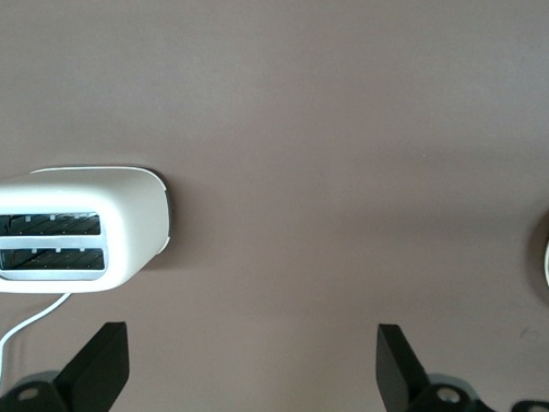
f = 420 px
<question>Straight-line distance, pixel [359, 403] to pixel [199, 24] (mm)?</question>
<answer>roughly 627 millimeters</answer>
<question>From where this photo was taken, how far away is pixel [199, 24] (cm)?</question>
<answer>Its depth is about 57.7 centimeters.</answer>
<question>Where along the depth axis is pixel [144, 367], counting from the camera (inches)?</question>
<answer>27.4 inches or so.</answer>
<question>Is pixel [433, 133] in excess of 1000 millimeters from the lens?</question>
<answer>No.</answer>
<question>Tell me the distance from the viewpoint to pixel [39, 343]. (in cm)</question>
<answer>Somewhere near 69.9 centimeters.</answer>
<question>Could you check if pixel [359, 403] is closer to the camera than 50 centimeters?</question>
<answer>No.</answer>
